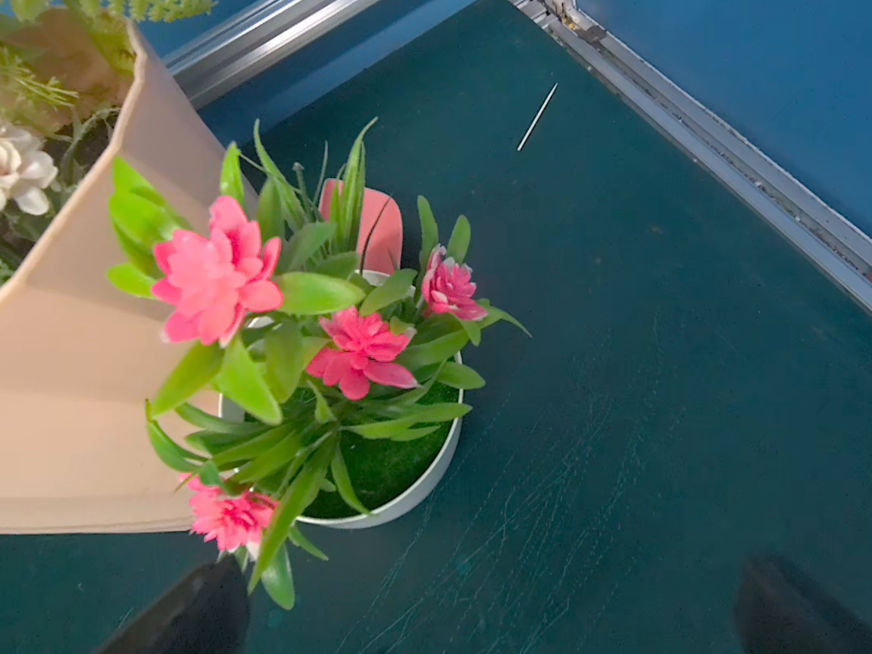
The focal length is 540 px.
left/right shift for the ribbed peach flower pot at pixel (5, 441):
left: 15.6 cm
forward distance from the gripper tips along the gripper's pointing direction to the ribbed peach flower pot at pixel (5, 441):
7.3 cm
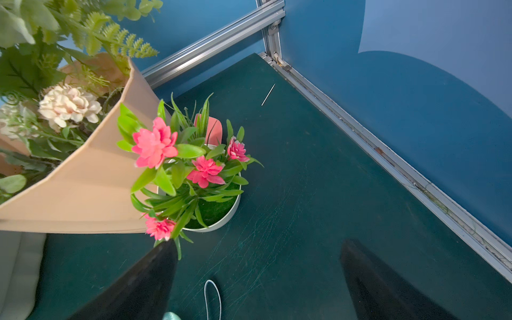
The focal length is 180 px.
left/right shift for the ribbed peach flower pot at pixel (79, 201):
left: 16.4 cm
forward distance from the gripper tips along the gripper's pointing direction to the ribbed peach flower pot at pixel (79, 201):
6.5 cm
